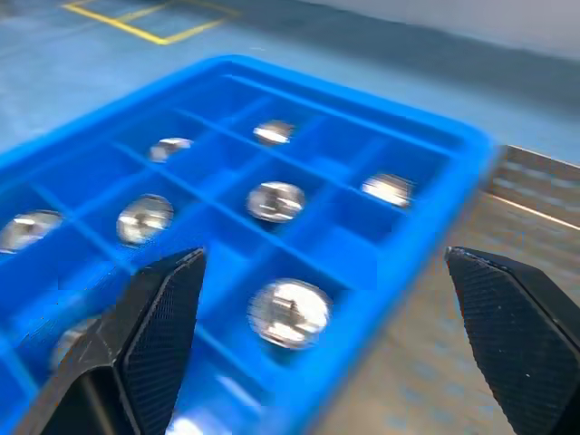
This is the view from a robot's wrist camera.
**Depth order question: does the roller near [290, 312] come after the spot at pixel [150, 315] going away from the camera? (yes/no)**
Yes

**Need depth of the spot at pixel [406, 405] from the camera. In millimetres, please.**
193 millimetres

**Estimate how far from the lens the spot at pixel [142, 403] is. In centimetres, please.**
6.2 centimetres

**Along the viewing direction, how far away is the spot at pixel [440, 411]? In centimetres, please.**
19.0 centimetres

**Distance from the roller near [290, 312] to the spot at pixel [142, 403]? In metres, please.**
0.143 metres

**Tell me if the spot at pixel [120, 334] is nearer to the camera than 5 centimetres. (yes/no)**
No

